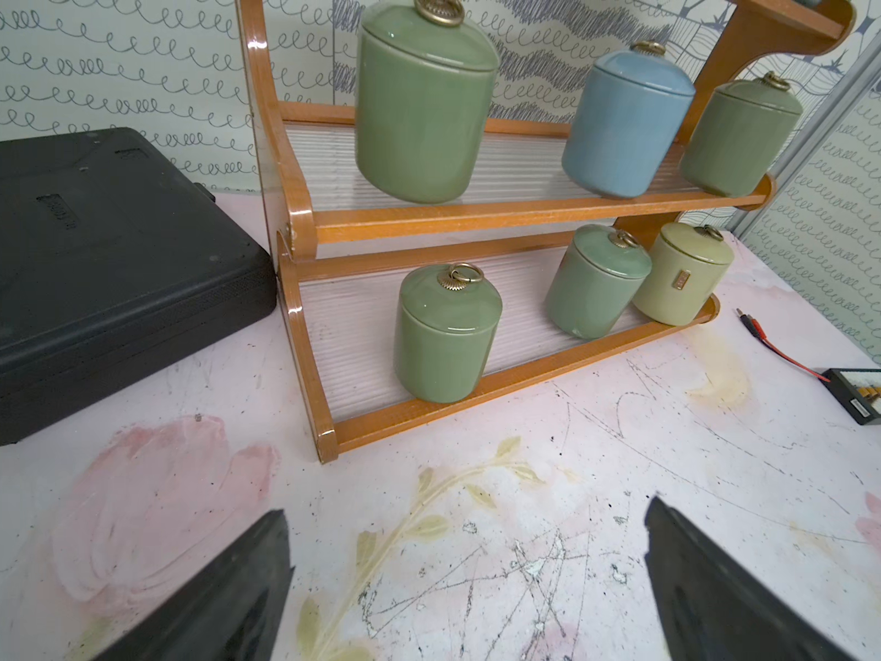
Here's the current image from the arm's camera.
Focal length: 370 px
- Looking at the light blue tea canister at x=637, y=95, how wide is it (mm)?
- 71 millimetres
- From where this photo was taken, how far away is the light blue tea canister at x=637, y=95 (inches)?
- 9.7 inches
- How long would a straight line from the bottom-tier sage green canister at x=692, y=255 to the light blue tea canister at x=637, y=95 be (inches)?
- 7.9 inches
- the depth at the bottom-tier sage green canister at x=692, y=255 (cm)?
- 38.6 centimetres
